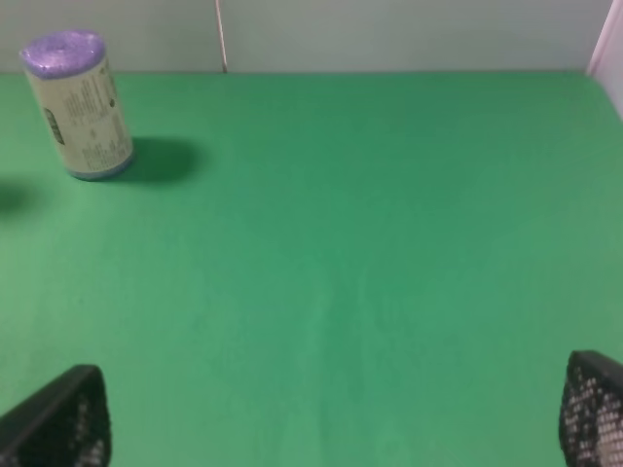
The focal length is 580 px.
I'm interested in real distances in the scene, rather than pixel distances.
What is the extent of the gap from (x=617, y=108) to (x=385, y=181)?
26.5cm

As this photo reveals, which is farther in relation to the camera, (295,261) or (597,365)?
(295,261)

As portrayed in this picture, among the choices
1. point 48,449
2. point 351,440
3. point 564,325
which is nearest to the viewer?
point 48,449

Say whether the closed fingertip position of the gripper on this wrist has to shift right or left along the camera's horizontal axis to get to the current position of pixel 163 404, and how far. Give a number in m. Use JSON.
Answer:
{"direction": "left", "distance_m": 0.094}

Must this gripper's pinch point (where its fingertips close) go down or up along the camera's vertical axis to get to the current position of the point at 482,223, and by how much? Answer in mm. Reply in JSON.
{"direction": "up", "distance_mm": 42}

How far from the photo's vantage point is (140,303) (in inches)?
16.32

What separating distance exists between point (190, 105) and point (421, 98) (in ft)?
0.76

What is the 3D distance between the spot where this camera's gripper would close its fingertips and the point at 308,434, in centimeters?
24.2

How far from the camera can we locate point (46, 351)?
0.39 meters

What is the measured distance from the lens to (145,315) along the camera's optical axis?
1.336 feet

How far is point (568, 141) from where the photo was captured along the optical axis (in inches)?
21.40

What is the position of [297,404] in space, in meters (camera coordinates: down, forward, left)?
(0.102, 0.360, 0.007)

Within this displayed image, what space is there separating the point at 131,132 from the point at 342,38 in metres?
0.23

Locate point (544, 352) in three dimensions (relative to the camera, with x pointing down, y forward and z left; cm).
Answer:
(7.5, 38.5, -15.3)

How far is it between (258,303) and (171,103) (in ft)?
0.89

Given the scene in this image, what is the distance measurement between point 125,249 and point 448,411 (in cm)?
26.2

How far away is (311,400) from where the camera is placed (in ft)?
1.19

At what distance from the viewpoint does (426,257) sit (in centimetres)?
44.4

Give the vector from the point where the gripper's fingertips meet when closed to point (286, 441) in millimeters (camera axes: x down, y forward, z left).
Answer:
(88, 224, 18)

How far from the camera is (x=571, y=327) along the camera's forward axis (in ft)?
1.31

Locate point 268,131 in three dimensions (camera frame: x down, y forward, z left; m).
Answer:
(-0.100, 0.556, 0.039)

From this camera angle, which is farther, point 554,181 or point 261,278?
point 554,181

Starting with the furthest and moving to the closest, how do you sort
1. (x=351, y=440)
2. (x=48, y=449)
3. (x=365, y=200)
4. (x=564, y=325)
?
(x=365, y=200) → (x=564, y=325) → (x=351, y=440) → (x=48, y=449)

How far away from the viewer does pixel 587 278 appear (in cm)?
43.0

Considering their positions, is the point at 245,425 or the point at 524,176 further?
the point at 524,176

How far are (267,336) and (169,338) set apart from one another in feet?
0.21

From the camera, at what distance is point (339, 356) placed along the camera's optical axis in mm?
383
